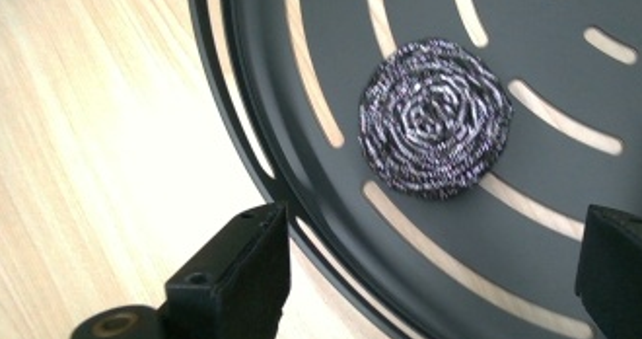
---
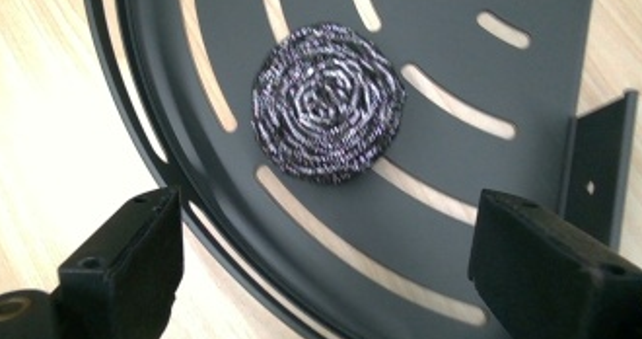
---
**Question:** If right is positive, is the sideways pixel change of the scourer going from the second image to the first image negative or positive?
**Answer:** positive

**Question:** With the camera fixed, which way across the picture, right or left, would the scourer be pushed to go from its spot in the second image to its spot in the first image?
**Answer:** right

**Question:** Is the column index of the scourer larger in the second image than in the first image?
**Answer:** no

